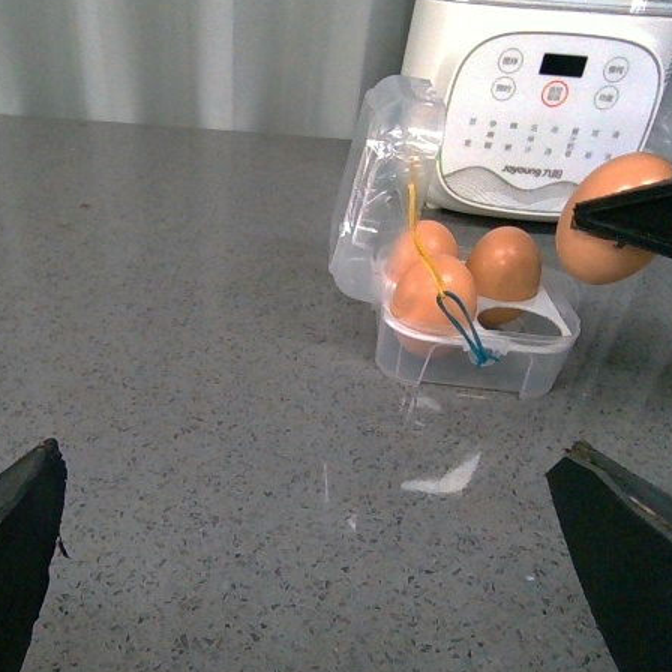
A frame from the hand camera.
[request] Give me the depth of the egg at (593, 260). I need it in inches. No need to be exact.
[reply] 10 inches
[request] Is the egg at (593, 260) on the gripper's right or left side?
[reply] right
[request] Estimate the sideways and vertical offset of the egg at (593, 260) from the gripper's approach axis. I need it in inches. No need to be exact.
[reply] right: 5 inches; down: 1 inch
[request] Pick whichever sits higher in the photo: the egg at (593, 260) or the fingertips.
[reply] the egg at (593, 260)
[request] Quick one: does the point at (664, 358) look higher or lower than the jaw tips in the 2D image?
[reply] higher
